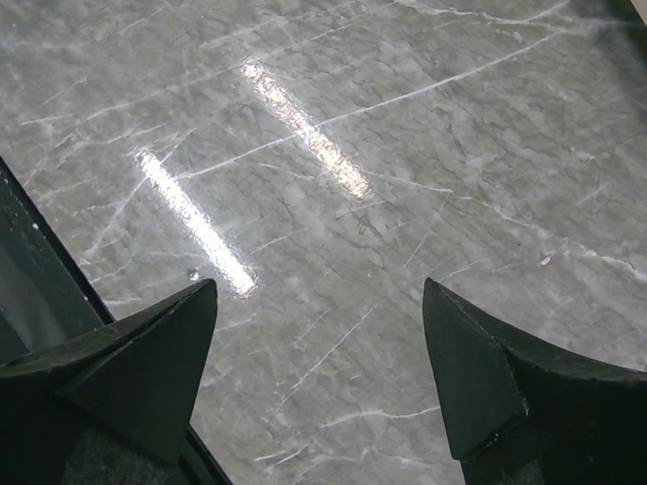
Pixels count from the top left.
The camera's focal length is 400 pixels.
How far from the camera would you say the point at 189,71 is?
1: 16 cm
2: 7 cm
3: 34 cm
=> 3
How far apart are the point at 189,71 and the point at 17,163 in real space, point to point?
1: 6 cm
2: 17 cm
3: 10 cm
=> 2
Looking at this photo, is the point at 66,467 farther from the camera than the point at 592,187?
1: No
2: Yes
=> 1
